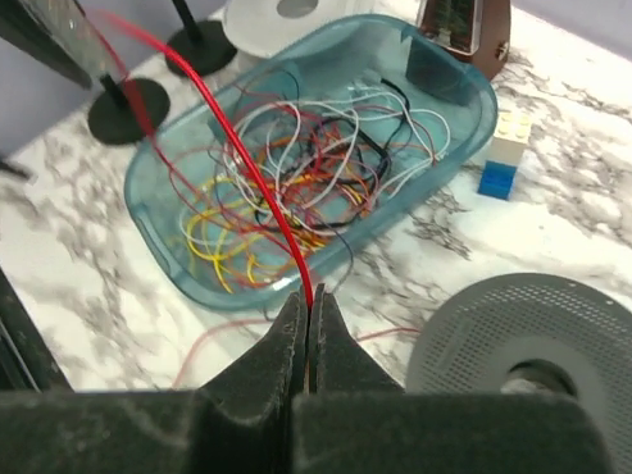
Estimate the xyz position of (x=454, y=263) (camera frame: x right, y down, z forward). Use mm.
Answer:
(139, 26, 502)

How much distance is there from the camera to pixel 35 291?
1.922 ft

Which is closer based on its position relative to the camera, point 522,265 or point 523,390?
point 523,390

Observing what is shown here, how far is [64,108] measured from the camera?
74.4 cm

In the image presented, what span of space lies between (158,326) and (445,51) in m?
0.420

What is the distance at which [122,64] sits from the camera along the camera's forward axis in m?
0.764

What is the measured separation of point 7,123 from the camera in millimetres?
707

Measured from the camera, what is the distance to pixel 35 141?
0.712 m

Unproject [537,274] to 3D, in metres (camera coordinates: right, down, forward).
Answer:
(0.184, 0.031, 0.410)

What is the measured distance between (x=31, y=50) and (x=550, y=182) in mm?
478

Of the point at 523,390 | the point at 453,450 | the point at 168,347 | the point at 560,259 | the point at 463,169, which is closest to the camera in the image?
the point at 453,450

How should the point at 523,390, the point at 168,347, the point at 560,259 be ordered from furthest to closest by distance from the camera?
the point at 168,347 → the point at 560,259 → the point at 523,390

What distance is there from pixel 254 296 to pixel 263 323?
0.087 meters

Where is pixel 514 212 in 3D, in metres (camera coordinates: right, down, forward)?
(0.207, -0.026, 0.516)

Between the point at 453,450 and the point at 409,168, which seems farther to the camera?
the point at 409,168

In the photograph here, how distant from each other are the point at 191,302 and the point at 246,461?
0.507 metres

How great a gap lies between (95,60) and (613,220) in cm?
57.8

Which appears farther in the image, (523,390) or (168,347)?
(168,347)

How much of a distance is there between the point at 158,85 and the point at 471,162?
43.5cm

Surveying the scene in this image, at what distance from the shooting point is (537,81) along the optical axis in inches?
23.39

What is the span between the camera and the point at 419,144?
1.885 feet

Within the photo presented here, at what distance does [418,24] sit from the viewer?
577 millimetres

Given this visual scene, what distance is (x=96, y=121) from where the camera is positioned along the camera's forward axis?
68.8 centimetres
